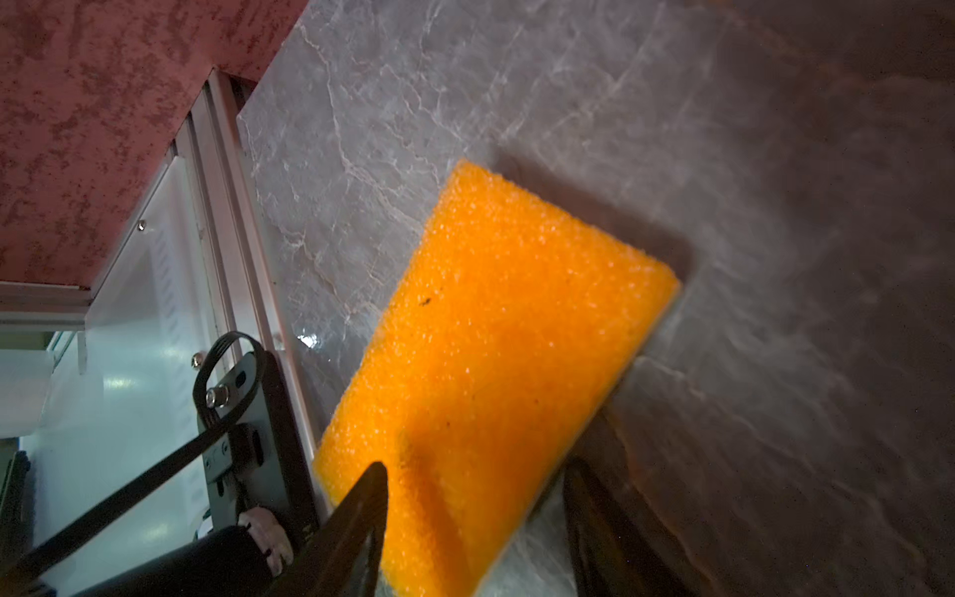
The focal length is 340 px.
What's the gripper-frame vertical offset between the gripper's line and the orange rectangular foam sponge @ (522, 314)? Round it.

Up: 0.04 metres.

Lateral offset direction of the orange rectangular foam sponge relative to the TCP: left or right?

Right.

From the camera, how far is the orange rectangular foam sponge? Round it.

0.09 metres.

